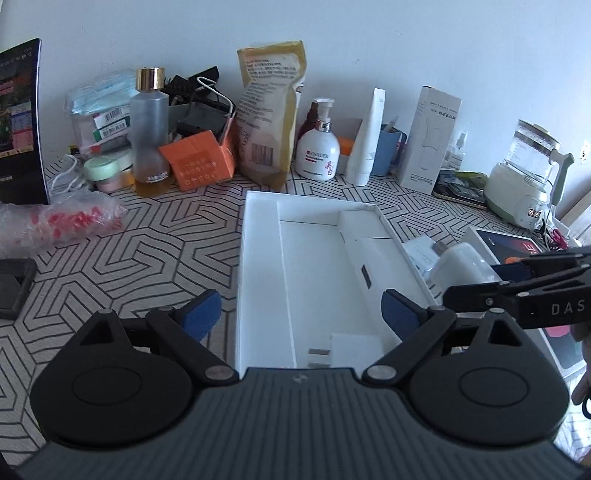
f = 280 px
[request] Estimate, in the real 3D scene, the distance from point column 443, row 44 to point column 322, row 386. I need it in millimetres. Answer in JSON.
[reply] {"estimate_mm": 688}
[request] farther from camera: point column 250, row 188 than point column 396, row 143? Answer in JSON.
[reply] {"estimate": false}
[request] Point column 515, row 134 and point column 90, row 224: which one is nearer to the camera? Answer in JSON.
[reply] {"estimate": "point column 90, row 224"}
